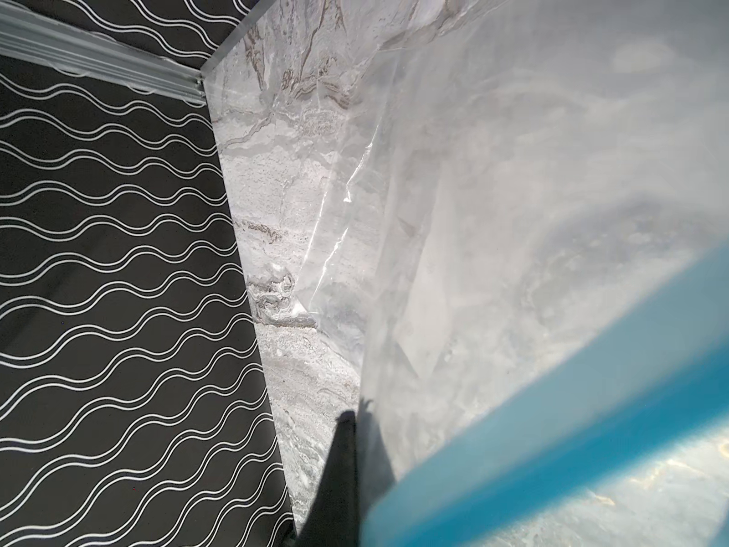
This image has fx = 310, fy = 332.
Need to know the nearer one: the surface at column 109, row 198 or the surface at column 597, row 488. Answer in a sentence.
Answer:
When the surface at column 109, row 198 and the surface at column 597, row 488 are compared by distance to the camera, the closer is the surface at column 597, row 488.
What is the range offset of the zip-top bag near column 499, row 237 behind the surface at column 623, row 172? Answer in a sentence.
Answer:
With the surface at column 623, row 172 set to zero depth, the zip-top bag near column 499, row 237 sits at 0.050 m.
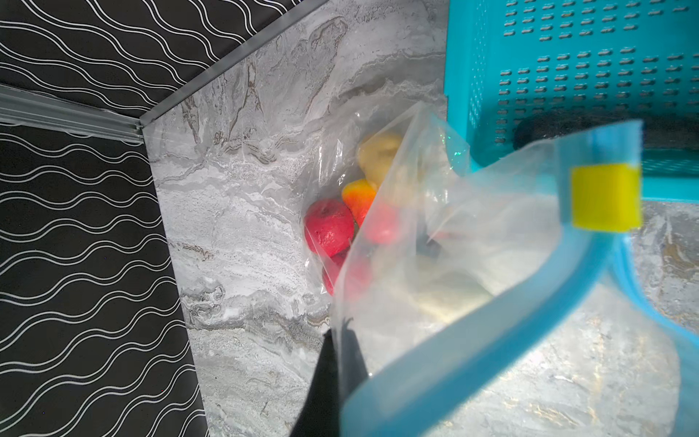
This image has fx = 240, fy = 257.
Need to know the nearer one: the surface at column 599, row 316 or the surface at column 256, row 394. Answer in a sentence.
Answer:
When the surface at column 599, row 316 and the surface at column 256, row 394 are compared by distance to the camera, the closer is the surface at column 599, row 316.
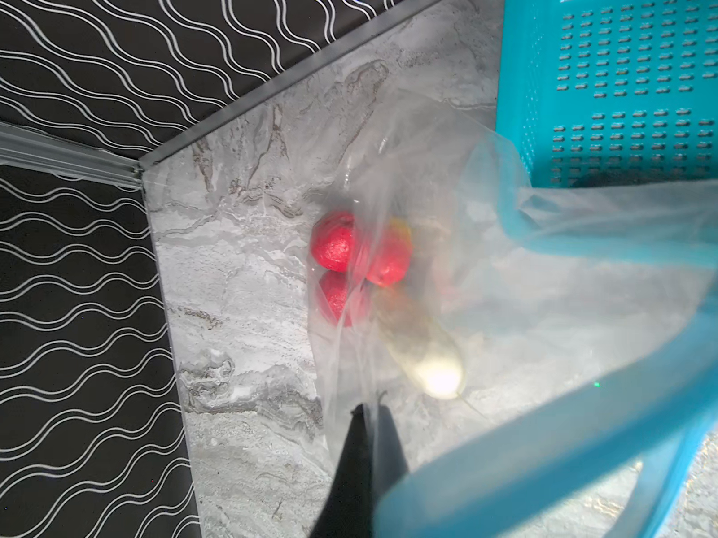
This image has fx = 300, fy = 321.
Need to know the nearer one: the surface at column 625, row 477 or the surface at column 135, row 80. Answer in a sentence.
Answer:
When the surface at column 625, row 477 and the surface at column 135, row 80 are compared by distance to the camera, the closer is the surface at column 625, row 477.
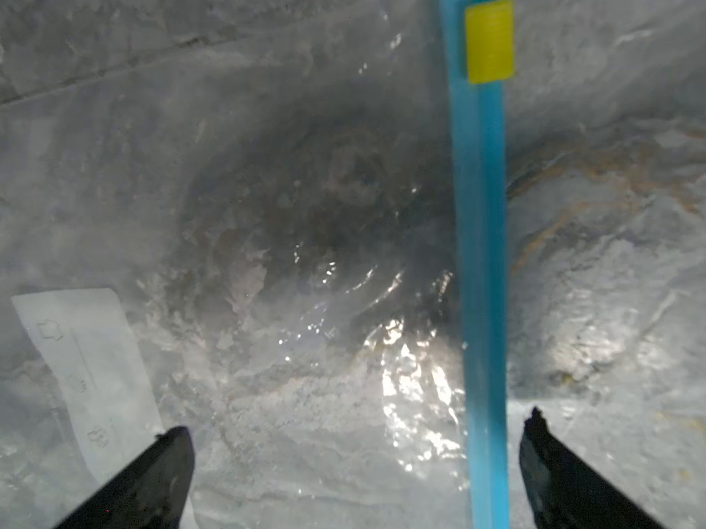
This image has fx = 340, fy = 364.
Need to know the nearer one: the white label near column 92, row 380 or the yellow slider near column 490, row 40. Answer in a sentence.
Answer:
When the white label near column 92, row 380 and the yellow slider near column 490, row 40 are compared by distance to the camera, the closer is the yellow slider.
